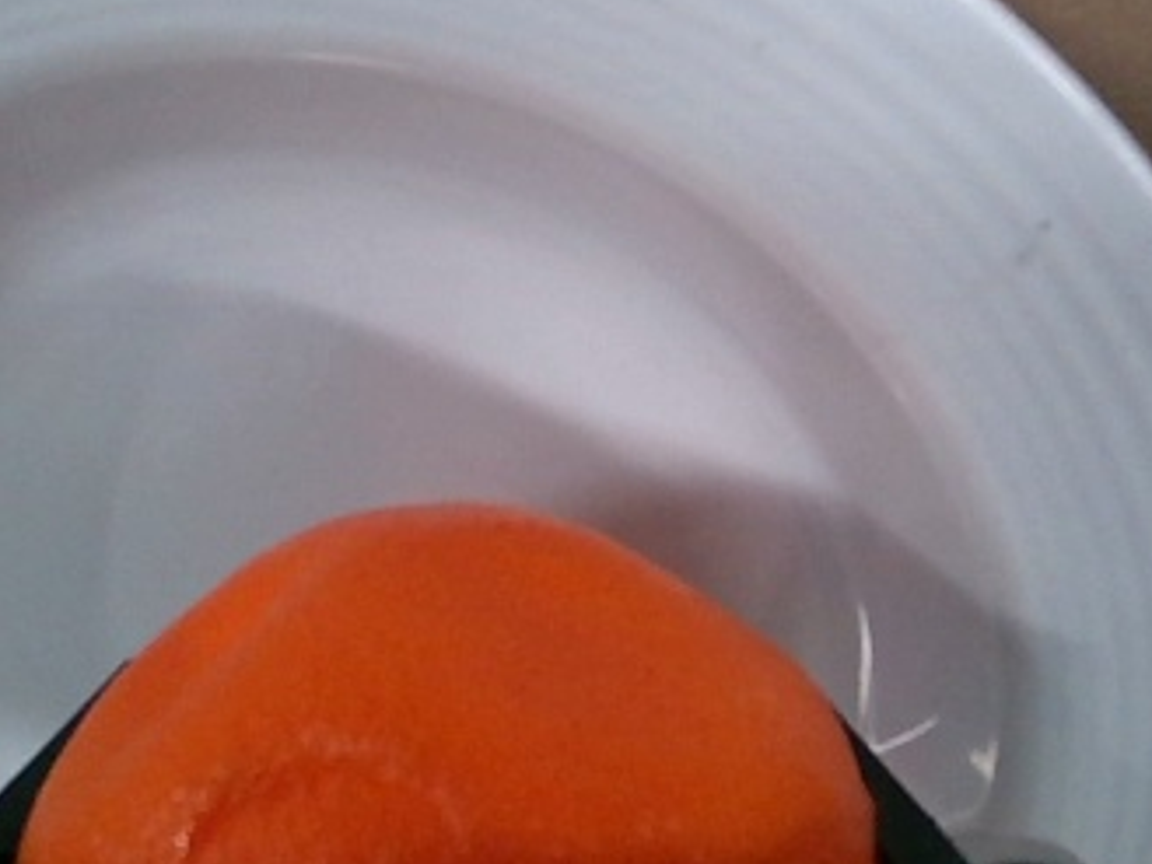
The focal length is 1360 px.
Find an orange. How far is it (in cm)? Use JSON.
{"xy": [449, 781], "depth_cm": 9.7}
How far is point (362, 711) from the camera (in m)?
0.101
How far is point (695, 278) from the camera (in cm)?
14.5
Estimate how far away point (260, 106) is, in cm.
14.1
